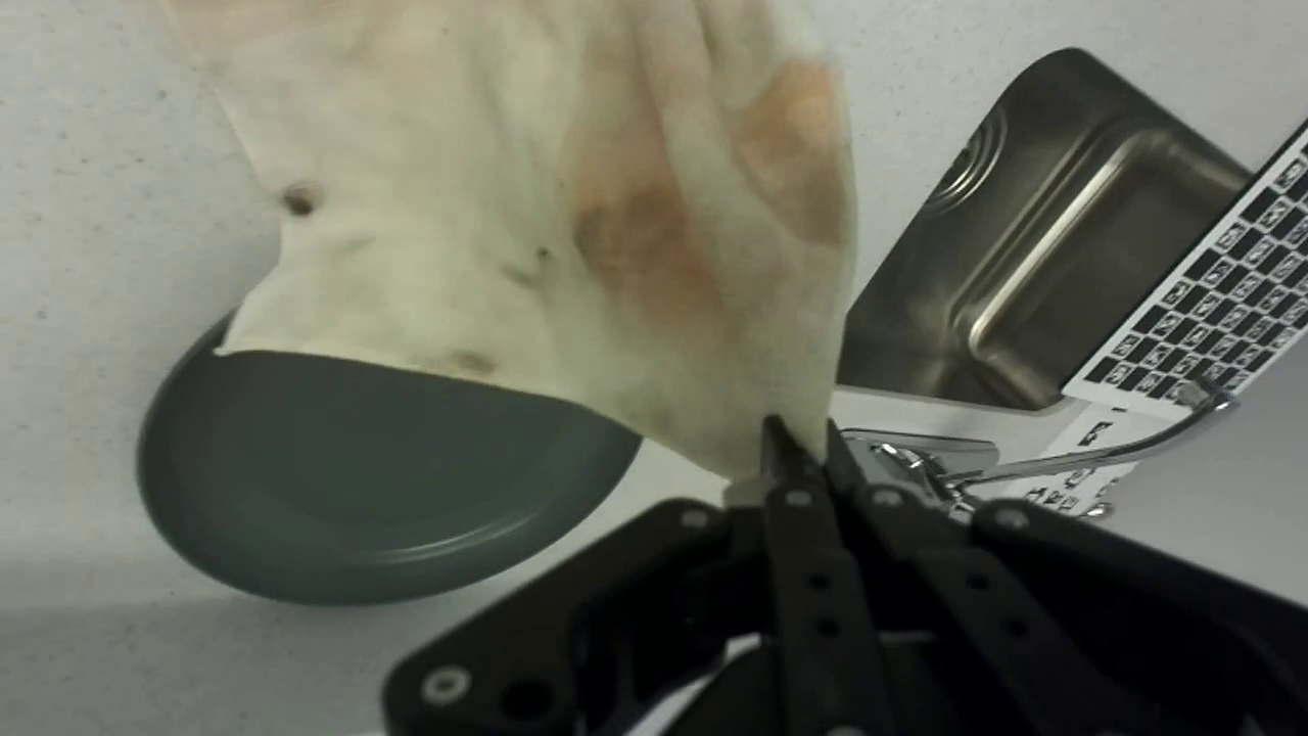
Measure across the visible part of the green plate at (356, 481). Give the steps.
Real span ≈ 21.8 cm
Edges: (141, 433), (561, 534)
Span in pixels = √((561 - 141)² + (534 - 433)²) = 432 px
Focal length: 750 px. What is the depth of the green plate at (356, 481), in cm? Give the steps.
Depth = focal length × real span / span in pixels = 750 × 21.8 / 432 = 37.8 cm
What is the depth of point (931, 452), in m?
0.607
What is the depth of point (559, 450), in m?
0.432
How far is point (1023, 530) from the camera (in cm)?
11.6
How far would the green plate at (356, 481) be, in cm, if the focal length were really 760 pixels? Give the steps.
Depth = focal length × real span / span in pixels = 760 × 21.8 / 432 = 38.4 cm
